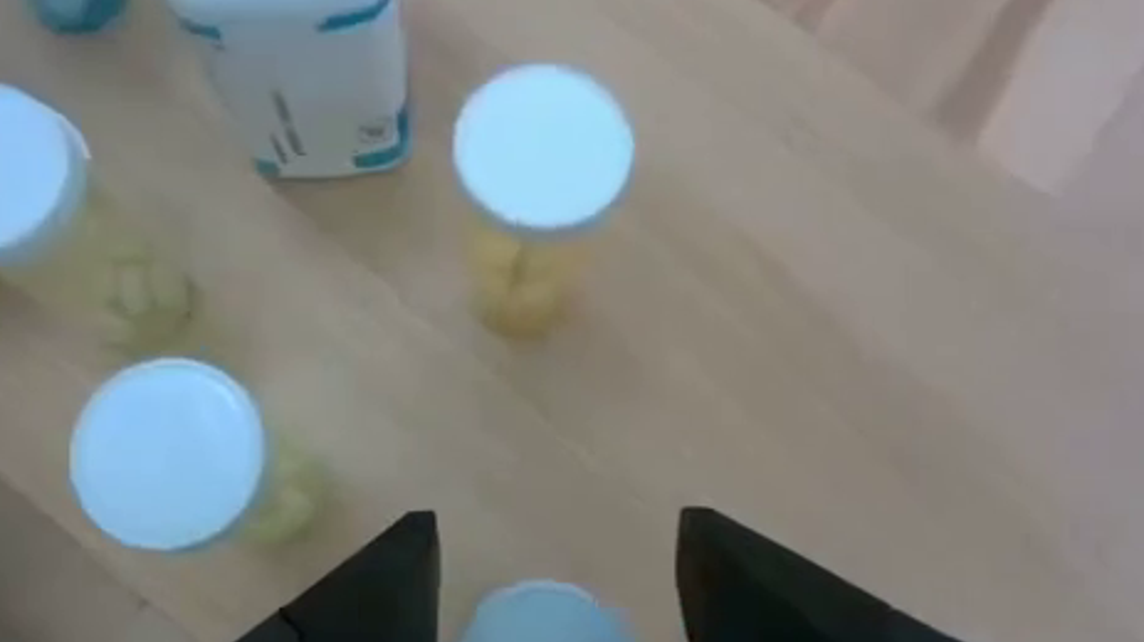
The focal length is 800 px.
So the gripper opens to 5 cm. Is the white cap located at (166,438) too wide for it?
No
With the gripper camera fixed, should the white cap located at (166,438) be shifted right or left to centre it horizontally?
right
